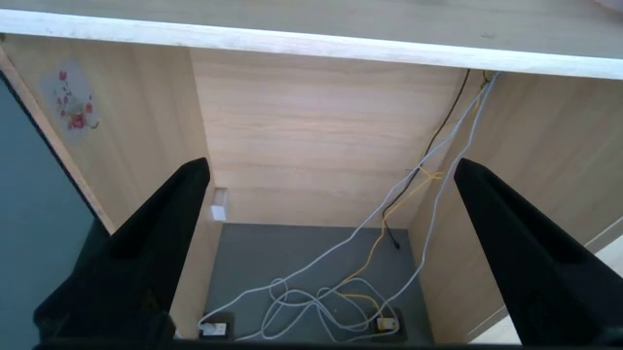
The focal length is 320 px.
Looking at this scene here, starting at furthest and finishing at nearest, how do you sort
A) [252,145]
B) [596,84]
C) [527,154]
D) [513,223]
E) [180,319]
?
[252,145] → [180,319] → [527,154] → [596,84] → [513,223]

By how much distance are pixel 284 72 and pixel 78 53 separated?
1.679ft

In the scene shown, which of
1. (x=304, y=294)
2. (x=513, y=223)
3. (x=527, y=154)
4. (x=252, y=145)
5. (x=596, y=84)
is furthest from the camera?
(x=304, y=294)

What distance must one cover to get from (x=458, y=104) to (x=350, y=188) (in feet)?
1.458

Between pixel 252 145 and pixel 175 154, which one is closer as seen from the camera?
pixel 175 154

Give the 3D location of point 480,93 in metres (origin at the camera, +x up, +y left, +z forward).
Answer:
(0.249, -0.442, 0.874)

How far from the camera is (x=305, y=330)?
3.593 feet

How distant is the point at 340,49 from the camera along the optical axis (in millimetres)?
211

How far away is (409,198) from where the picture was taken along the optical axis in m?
1.222

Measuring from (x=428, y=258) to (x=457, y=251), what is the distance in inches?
7.10

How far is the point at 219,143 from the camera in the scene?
100.4cm

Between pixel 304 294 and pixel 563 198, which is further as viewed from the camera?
pixel 304 294

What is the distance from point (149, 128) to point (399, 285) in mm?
991

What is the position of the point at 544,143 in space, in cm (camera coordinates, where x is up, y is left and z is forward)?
(9.2, -48.3, 69.0)

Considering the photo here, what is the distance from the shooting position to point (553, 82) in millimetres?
676

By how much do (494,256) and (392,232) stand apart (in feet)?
4.198

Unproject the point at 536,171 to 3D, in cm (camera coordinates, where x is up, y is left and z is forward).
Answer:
(3.4, -47.9, 70.9)

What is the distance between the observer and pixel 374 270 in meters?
1.237

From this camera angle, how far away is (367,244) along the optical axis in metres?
1.298

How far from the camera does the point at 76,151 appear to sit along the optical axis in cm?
40.8

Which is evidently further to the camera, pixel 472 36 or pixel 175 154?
pixel 175 154

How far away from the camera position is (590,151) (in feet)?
1.955

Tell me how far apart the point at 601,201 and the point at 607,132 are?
12.0 cm
